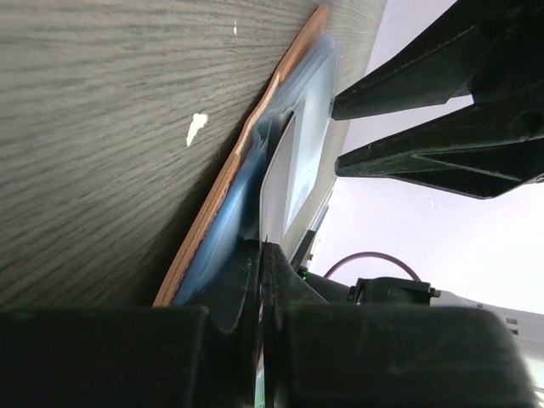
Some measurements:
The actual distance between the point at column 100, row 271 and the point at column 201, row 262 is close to 1.3 inches.
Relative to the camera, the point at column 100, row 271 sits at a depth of 2.8 inches.
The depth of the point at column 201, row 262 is 4.0 inches.
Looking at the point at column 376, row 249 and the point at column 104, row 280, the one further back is the point at column 376, row 249.
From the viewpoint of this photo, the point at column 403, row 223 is 25.7 inches away.
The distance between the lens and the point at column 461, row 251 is 25.1 inches.
